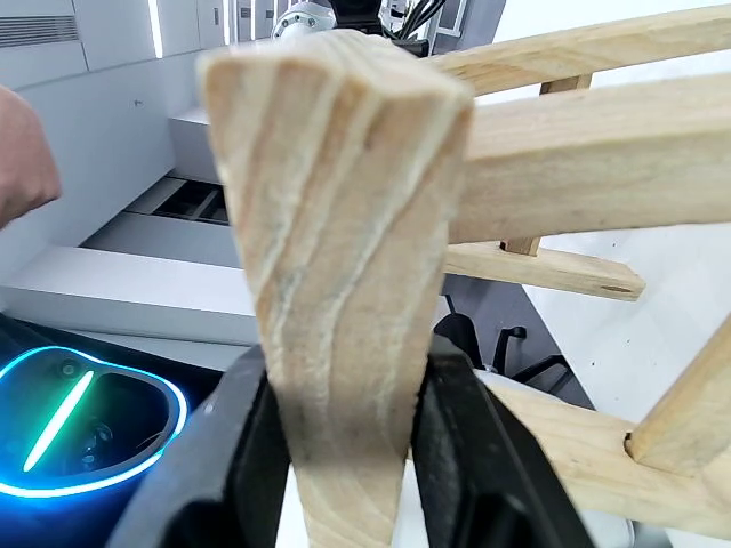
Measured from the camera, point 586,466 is 12 centimetres away.
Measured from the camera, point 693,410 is 10 centimetres away.
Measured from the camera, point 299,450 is 8 centimetres away.
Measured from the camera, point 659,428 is 11 centimetres away.
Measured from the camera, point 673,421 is 10 centimetres away.
